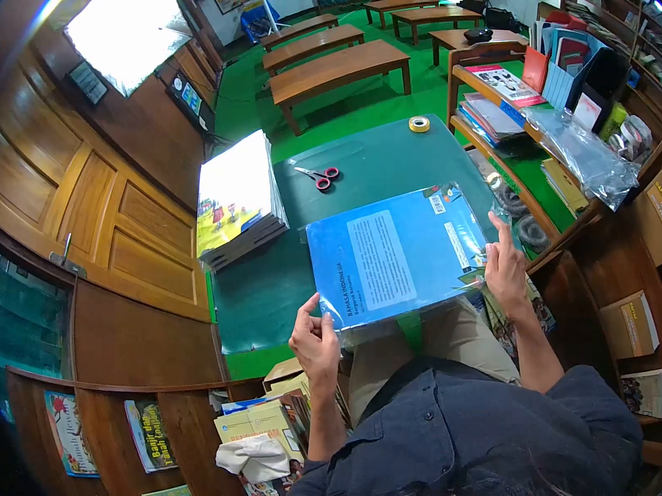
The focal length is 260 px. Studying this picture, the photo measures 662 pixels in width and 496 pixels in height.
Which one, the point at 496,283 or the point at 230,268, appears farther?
the point at 230,268

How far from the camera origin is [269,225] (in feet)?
1.571

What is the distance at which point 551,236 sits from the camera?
2.062ft

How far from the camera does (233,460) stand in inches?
16.12

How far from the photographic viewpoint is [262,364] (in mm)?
1175

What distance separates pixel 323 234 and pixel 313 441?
36.1cm

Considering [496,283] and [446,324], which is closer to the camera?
[496,283]

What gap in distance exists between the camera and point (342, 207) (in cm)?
49.3

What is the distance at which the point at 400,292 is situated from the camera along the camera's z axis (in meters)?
0.386

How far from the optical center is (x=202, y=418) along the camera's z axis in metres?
0.620

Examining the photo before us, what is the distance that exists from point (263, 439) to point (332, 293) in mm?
398

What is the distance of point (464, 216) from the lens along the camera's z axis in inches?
15.65

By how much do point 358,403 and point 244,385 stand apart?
0.487 m

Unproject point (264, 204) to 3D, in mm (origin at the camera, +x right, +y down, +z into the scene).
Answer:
(-128, -84, 470)

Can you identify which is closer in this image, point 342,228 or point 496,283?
point 496,283

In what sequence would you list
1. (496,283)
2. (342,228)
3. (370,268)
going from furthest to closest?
(342,228) > (370,268) > (496,283)

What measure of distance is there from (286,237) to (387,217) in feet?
0.650

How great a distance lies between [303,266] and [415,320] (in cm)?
35.1

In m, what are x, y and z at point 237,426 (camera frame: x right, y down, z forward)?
(-0.241, 0.430, 0.477)

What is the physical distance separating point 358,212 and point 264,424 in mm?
515

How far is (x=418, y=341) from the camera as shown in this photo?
1.831ft

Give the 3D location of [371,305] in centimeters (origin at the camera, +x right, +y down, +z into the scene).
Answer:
(6.3, 9.1, 39.1)

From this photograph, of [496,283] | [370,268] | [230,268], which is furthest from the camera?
[230,268]
